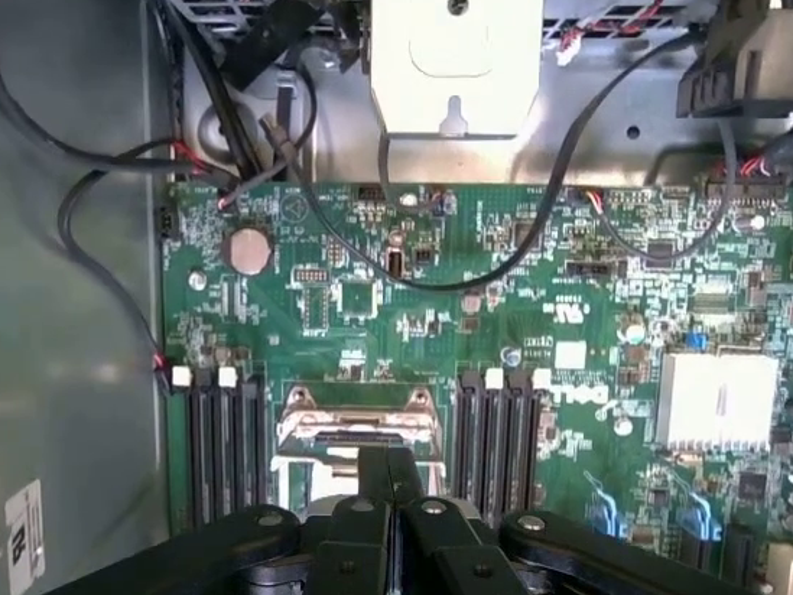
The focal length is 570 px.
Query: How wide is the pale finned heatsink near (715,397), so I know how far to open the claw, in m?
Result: approximately 0.051 meters
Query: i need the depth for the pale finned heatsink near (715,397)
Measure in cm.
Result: approximately 24.8 centimeters
